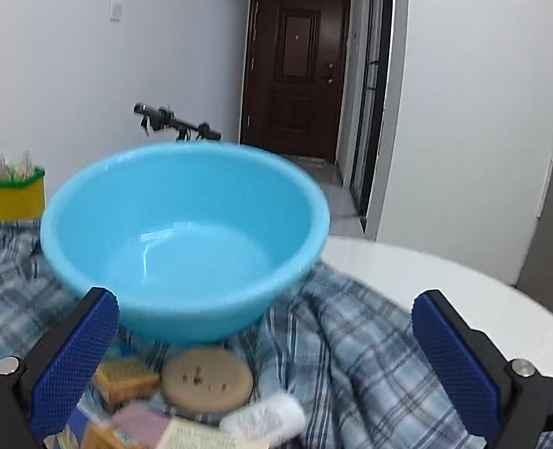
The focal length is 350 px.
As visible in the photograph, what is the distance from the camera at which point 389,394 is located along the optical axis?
27.7cm

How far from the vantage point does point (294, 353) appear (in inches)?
13.03

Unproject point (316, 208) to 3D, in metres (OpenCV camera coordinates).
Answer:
(0.041, -0.016, 0.359)

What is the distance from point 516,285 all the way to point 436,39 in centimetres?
144.7

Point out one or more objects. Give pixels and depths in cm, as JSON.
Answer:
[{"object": "white tube", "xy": [265, 416], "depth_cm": 22.6}, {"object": "blue plaid cloth", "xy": [356, 378], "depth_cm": 28.1}, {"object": "white tabletop", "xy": [464, 293], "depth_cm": 47.3}, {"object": "round tan lid", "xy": [206, 379], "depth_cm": 28.4}, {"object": "empty light-blue basin", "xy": [185, 236], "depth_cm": 48.1}]

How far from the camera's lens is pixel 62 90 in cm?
98.6

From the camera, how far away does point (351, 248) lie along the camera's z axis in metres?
0.59

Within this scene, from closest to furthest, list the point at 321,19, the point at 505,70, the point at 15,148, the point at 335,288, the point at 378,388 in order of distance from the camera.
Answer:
the point at 378,388
the point at 335,288
the point at 15,148
the point at 505,70
the point at 321,19

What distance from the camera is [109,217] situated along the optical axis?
0.41 m

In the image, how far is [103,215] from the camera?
40.5 cm

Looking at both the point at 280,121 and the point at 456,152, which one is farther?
the point at 280,121

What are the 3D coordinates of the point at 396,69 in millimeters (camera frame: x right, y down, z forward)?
(580, -722, 1469)

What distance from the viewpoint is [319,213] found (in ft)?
1.16

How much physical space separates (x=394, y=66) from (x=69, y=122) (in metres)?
1.45

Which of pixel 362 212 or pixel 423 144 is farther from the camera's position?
pixel 362 212

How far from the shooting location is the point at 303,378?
30.0 centimetres

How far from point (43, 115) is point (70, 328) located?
1.16m

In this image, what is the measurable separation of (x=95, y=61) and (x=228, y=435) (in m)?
1.41
